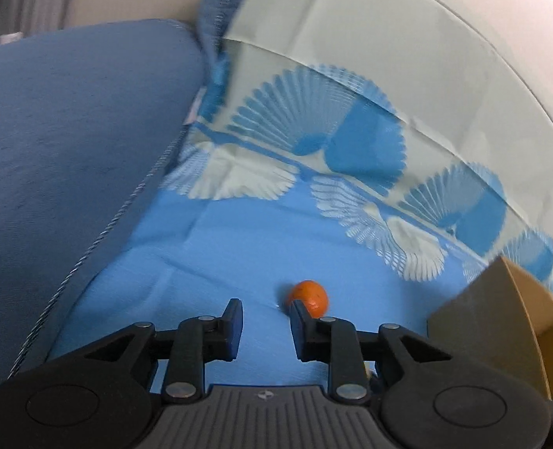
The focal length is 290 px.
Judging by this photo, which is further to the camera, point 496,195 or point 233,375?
point 496,195

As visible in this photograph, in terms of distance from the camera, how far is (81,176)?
0.494ft

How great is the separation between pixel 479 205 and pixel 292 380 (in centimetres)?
47.3

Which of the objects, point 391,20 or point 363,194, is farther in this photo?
point 363,194

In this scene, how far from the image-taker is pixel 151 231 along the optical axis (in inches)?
10.69

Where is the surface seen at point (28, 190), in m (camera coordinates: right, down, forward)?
(-0.125, -0.019, 0.106)

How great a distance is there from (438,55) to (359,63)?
0.14 metres

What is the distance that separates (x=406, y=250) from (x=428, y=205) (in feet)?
0.37

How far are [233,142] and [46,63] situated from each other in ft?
1.01

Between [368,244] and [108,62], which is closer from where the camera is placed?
[108,62]

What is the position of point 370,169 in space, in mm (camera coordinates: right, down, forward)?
(147, -86, 435)

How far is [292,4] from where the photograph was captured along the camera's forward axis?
31.7 cm

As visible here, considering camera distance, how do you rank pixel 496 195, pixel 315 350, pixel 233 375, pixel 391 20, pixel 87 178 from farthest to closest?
pixel 496 195, pixel 391 20, pixel 233 375, pixel 87 178, pixel 315 350

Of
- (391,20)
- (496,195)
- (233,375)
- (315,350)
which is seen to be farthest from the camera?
(496,195)

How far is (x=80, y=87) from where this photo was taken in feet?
0.47

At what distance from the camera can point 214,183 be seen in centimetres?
36.6

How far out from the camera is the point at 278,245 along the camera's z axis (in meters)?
0.32

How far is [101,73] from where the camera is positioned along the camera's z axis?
6.54 inches

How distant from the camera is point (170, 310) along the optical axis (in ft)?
0.72

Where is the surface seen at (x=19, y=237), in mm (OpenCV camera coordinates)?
(-128, 5, 103)

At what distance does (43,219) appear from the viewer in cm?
12.1

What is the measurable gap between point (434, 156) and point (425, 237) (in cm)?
13.8

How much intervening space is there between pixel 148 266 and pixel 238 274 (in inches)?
3.35
